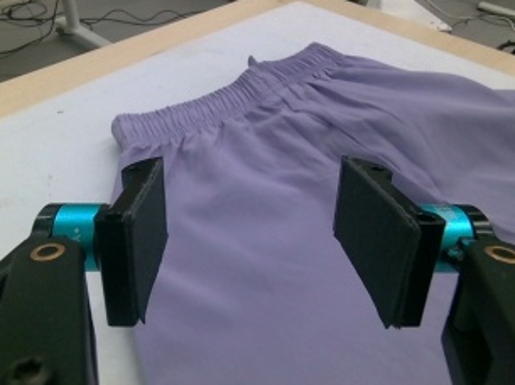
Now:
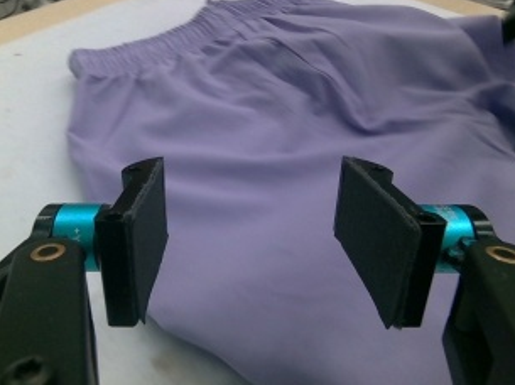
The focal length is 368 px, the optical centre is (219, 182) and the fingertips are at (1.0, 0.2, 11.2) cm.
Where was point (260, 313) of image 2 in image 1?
out of view
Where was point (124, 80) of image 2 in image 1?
[166, 149]
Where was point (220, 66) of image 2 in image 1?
[264, 136]
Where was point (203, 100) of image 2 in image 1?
[246, 175]
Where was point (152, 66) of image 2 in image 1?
[195, 135]
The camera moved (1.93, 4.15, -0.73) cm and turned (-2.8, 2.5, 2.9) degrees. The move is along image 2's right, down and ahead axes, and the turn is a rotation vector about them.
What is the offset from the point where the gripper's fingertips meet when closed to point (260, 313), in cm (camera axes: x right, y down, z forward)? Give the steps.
In image 1: out of view, so can't triangulate
Depth ≈ 16.9 cm
Right of the camera = (x - centre x) × depth / focal length = (260 - 219) × 16.9 / 368 = 1.9 cm
Down from the camera = (y - centre y) × depth / focal length = (313 - 182) × 16.9 / 368 = 6.0 cm
Offset = (right, down, depth) - fingertips = (1.9, 6.0, 16.9) - (1.0, 0.2, 11.2) = (0.9, 5.8, 5.7) cm
Between the fingers? no
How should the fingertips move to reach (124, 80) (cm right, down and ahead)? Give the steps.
In image 1: (166, 149)
Lens distortion: small
With the camera's turn undone = (166, 149) rotated by (2.8, -2.5, -2.9) degrees = (147, 134)
Parallax in y = 134 - 80 = 54 px
Pixels from centre = 134 - 182 = -48 px
Depth = (focal length × move down - pixels from centre × move ahead) / parallax = (368 × 4.15 - (-48) × (-0.73)) / 54 = (1527.2 - 35.04) / 54 = 1492.16 / 54 = 27.6 cm
Right of the camera ≈ -7.2 cm
Down from the camera ≈ -7.7 cm
Offset = (right, down, depth) - fingertips = (-7.2, -7.7, 27.6) - (1.0, 0.2, 11.2) = (-8.2, -7.9, 16.4) cm
Between the fingers? no
